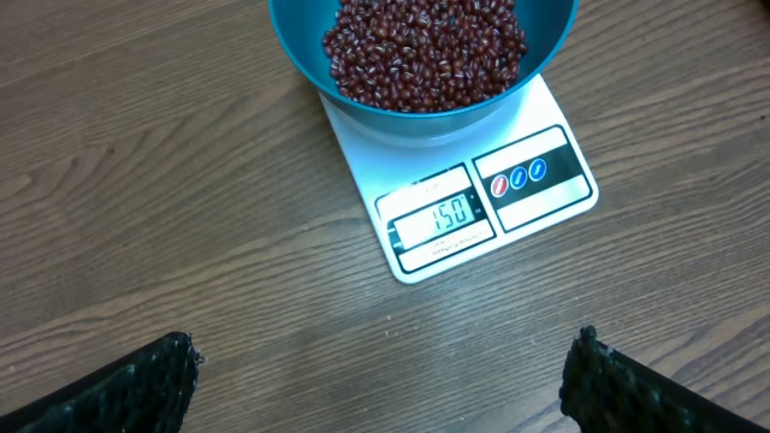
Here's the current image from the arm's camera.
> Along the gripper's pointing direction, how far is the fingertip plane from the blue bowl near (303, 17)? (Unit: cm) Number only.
20.3
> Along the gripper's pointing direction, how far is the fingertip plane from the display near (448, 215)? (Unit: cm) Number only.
16.9
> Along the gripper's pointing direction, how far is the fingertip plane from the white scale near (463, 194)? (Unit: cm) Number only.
17.6
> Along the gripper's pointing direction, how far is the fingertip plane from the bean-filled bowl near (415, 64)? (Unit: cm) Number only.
19.3
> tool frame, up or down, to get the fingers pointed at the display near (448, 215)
down
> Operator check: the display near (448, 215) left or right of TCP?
right
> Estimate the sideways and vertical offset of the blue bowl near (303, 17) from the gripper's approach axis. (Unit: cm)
5.1 left, 7.8 up
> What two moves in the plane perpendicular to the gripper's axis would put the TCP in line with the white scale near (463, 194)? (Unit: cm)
5.3 right, 3.1 down
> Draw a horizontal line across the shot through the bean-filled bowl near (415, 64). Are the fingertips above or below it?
below
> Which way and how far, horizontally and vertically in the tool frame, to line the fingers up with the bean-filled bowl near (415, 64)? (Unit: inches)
0.7 right, 2.0 up
